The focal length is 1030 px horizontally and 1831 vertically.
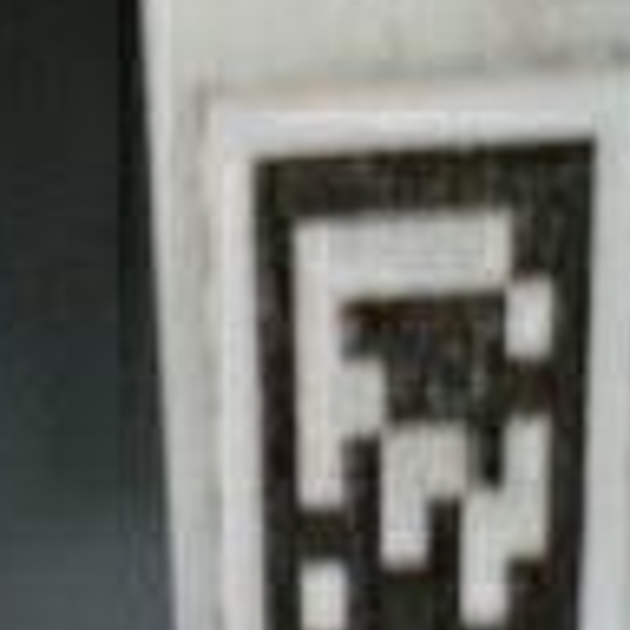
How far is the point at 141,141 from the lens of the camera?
0.093 metres

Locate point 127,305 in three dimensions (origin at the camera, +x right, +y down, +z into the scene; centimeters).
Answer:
(-1.7, -0.1, 9.6)

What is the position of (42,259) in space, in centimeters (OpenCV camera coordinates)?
(-2.5, -0.3, 9.4)

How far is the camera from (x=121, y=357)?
9.7 cm

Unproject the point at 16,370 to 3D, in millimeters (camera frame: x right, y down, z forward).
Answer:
(-28, 3, 96)

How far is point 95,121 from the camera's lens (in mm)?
92

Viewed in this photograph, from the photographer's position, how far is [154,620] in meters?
0.102

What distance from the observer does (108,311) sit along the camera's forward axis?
96mm

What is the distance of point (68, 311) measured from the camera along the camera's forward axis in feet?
0.314

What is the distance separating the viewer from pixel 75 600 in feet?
0.332

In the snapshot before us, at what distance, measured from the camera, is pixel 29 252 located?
94 mm

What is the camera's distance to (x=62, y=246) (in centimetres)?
9.4
